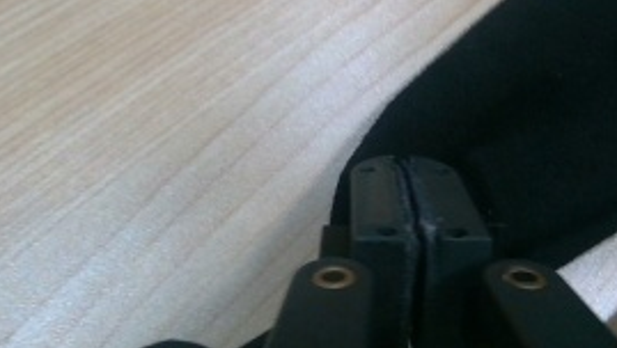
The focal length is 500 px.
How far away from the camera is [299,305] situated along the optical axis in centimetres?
6.6

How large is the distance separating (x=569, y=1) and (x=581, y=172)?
0.06 meters

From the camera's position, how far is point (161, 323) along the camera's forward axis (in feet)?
0.34

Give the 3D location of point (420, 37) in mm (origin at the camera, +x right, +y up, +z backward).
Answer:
(31, 37, -134)

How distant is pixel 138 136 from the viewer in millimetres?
120

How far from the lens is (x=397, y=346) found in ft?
0.25

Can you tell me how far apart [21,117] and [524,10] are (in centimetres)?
12.8

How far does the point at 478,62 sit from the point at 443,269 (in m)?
0.06

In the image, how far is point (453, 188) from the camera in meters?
0.09

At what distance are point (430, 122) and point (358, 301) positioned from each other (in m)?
0.05

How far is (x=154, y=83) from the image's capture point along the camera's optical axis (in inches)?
4.95

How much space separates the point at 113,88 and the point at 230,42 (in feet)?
0.10

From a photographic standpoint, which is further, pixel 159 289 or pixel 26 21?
pixel 26 21

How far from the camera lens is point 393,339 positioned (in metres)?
0.08

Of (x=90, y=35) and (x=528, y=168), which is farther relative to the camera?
(x=90, y=35)

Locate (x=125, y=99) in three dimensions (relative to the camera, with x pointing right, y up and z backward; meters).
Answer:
(-0.044, 0.018, -0.124)

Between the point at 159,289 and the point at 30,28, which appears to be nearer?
the point at 159,289

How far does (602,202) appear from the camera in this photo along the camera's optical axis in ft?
0.32

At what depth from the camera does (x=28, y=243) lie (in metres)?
0.11

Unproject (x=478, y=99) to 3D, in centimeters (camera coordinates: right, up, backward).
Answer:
(3.9, 1.7, -11.0)

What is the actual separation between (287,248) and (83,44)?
7.4 centimetres
